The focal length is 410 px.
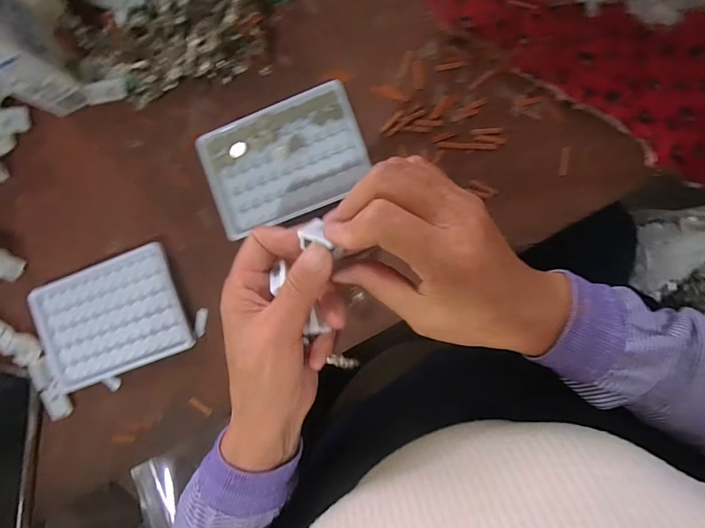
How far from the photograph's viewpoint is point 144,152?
0.370 m

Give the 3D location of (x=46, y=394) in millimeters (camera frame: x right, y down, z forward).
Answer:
(-275, 117, 368)

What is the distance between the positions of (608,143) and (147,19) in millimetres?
374

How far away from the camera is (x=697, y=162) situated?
30.1 centimetres

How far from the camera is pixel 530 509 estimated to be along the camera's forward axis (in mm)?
205

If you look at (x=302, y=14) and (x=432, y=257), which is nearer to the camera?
(x=432, y=257)

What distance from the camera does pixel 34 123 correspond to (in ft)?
1.247

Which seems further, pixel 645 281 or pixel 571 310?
pixel 645 281

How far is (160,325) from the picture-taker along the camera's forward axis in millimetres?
356

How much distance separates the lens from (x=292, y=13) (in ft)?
1.142

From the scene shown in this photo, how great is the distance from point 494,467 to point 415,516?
0.052 m

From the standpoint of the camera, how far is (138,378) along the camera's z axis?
14.77 inches

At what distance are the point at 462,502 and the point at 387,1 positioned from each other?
14.40 inches

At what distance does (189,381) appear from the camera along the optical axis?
378mm

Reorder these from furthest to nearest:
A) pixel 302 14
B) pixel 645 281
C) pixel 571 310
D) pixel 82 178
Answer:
1. pixel 645 281
2. pixel 82 178
3. pixel 302 14
4. pixel 571 310

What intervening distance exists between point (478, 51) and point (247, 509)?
0.372 metres

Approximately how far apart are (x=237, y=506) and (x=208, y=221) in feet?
0.742

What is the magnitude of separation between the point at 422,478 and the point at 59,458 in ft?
1.115

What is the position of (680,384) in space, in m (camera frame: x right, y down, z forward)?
(0.188, 0.069, 0.235)

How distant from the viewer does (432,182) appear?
0.742 ft

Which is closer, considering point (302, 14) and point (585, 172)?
point (585, 172)

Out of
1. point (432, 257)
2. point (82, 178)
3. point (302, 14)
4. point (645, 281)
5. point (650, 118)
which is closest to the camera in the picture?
point (432, 257)

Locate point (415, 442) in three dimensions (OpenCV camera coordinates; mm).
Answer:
(45, 126, 289)
